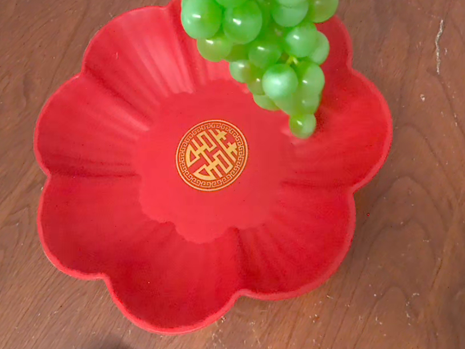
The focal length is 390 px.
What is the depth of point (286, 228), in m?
0.272
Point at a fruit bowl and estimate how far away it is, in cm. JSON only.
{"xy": [198, 208], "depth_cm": 30.2}
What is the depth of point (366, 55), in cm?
33.3
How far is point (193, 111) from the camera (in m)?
0.341
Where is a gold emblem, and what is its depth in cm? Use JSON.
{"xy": [213, 151], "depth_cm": 32.0}
